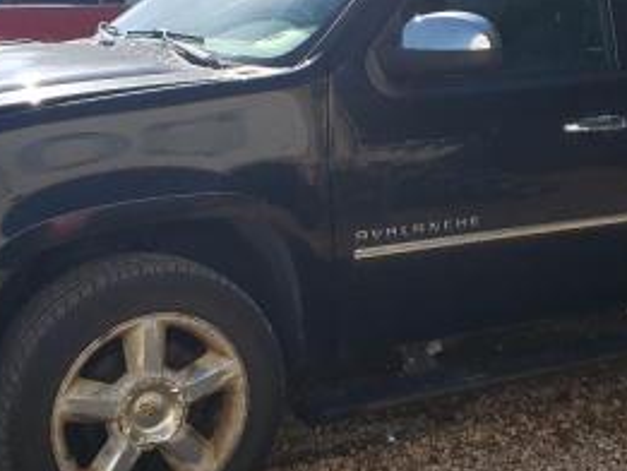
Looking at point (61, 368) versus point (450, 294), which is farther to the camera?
point (450, 294)

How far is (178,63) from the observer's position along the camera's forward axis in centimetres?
344

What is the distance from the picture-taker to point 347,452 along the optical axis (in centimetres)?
380

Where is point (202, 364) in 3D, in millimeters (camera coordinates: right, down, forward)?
(-304, 355, 3196)

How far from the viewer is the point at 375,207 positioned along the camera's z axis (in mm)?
3366

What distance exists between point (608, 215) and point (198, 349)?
57.8 inches

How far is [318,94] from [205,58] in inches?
16.0

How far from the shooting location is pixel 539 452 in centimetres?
372

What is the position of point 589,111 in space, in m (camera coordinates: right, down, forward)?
(0.91, -0.41, 3.69)

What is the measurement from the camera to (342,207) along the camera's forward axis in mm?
3325

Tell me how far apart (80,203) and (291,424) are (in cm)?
146

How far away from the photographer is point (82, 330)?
300cm

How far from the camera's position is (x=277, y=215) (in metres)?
3.24

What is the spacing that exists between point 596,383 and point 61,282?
2.23m

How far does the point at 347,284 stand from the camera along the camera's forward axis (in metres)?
3.38

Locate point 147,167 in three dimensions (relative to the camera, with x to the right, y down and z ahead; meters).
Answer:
(-0.44, -0.18, 3.07)

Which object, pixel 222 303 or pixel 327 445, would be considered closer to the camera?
pixel 222 303

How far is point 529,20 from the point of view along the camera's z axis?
374cm

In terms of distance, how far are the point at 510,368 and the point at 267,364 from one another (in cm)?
86

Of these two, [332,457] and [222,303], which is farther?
[332,457]

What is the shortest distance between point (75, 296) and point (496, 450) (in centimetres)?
153
